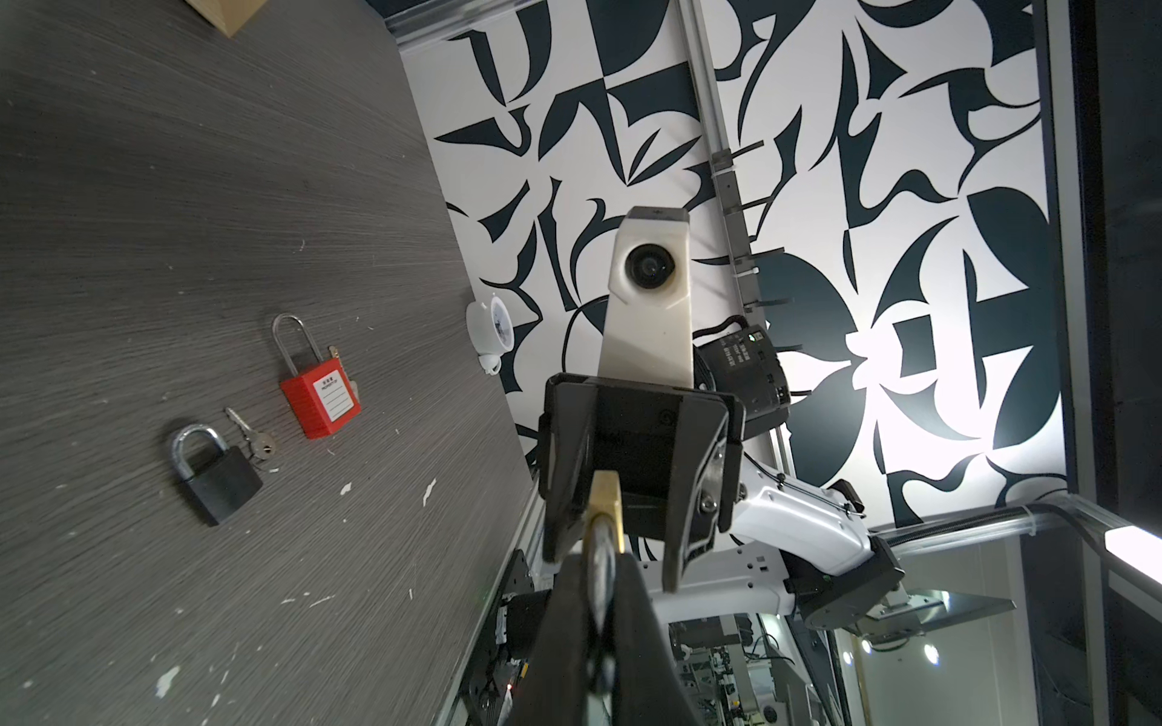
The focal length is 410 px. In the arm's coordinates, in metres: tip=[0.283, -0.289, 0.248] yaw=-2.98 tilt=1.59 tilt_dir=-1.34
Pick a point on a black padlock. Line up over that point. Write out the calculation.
Black padlock: pixel (227, 482)
Going straight down, the gripper lands: left of the picture
Offset right in the picture ≈ 0.002 m
Offset up in the picture ≈ 0.119 m
Picture right, in the arm's axes = (cos(yaw), sin(yaw)) = (cos(-2.98), sin(-2.98)) = (-0.987, -0.161)
Picture up, in the arm's axes = (-sin(yaw), cos(yaw)) = (0.161, -0.987)
Move = offset right × picture right + offset up × picture up = 0.002 × (-0.987, -0.161) + 0.119 × (0.161, -0.987) = (0.017, -0.118) m
Goal = tip + move = (0.283, -0.289) + (0.017, -0.118) = (0.300, -0.407) m
Length of the move = √(0.017² + (-0.118)²) = 0.119 m
Lined up before the move (within 0.02 m)? 0.119 ≥ 0.02, so no
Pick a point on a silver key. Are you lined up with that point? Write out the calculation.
Silver key: pixel (264, 444)
Going straight down, the gripper lands: left of the picture
Offset right in the picture ≈ 0.002 m
Offset up in the picture ≈ 0.158 m
Picture right, in the arm's axes = (cos(yaw), sin(yaw)) = (cos(-2.98), sin(-2.98)) = (-0.987, -0.161)
Picture up, in the arm's axes = (-sin(yaw), cos(yaw)) = (0.161, -0.987)
Move = offset right × picture right + offset up × picture up = 0.002 × (-0.987, -0.161) + 0.158 × (0.161, -0.987) = (0.023, -0.156) m
Goal = tip + move = (0.283, -0.289) + (0.023, -0.156) = (0.306, -0.445) m
Length of the move = √(0.023² + (-0.156)²) = 0.158 m
Lined up (within 0.02 m)? 0.158 ≥ 0.02, so no
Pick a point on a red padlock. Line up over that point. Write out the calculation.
Red padlock: pixel (324, 404)
Going straight down, the gripper lands: left of the picture
Offset right in the picture ≈ 0.001 m
Offset up in the picture ≈ 0.194 m
Picture right, in the arm's axes = (cos(yaw), sin(yaw)) = (cos(-2.98), sin(-2.98)) = (-0.987, -0.161)
Picture up, in the arm's axes = (-sin(yaw), cos(yaw)) = (0.161, -0.987)
Move = offset right × picture right + offset up × picture up = 0.001 × (-0.987, -0.161) + 0.194 × (0.161, -0.987) = (0.030, -0.192) m
Goal = tip + move = (0.283, -0.289) + (0.030, -0.192) = (0.313, -0.481) m
Length of the move = √(0.030² + (-0.192)²) = 0.194 m
Lined up before the move (within 0.02 m)? 0.194 ≥ 0.02, so no
